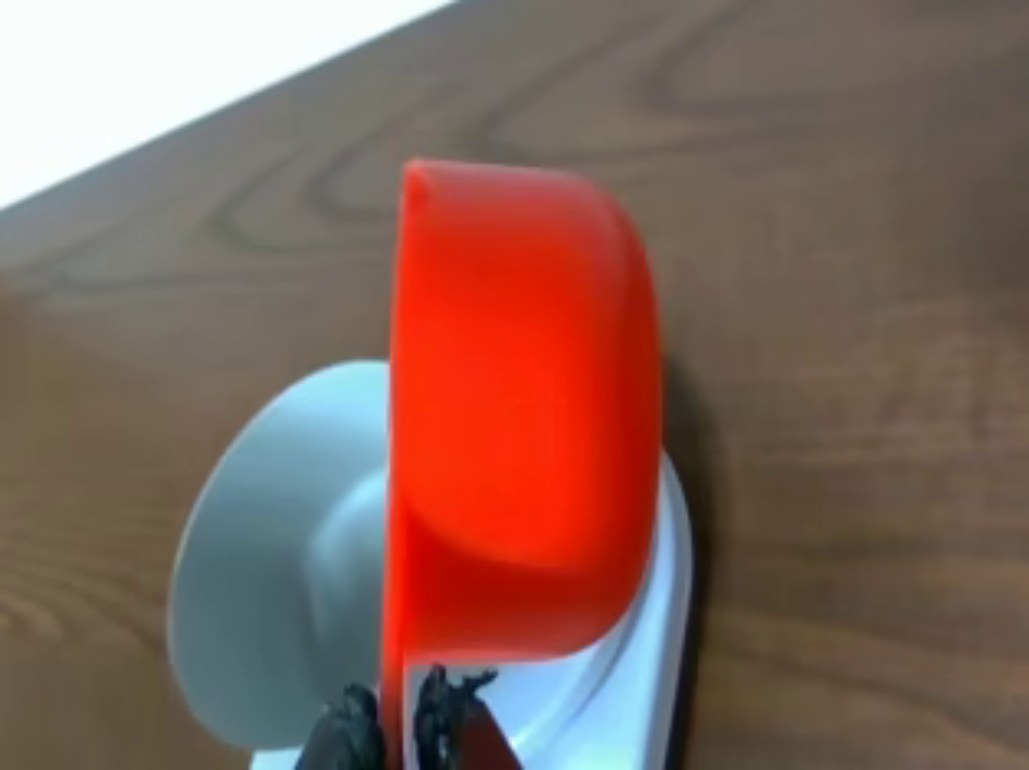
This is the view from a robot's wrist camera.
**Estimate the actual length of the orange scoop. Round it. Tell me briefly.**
It's 5 cm long.

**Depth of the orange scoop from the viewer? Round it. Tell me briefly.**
The camera is 9 cm from the orange scoop.

